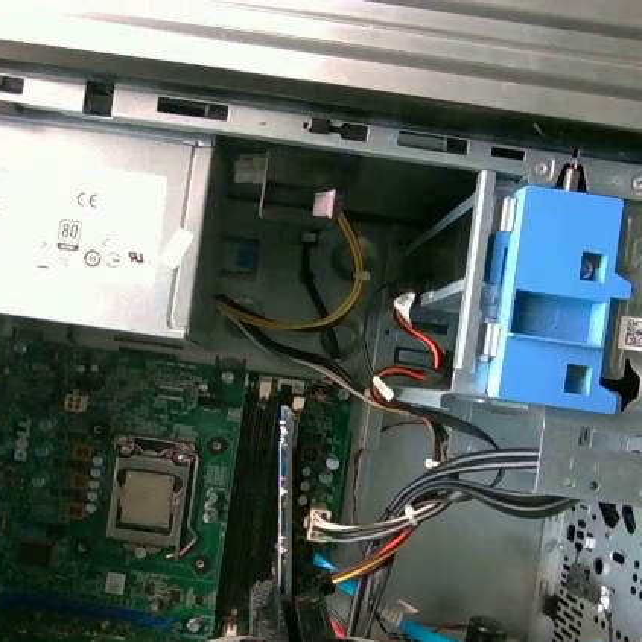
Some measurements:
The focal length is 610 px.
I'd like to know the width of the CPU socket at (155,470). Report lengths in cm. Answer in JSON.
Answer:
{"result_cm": 5.0}
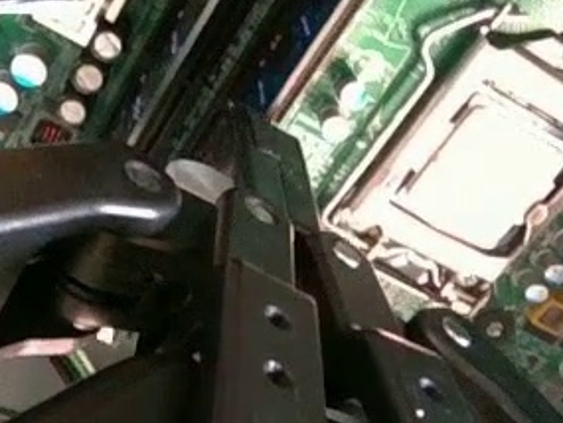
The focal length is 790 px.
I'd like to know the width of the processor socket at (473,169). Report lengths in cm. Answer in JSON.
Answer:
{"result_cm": 6.1}
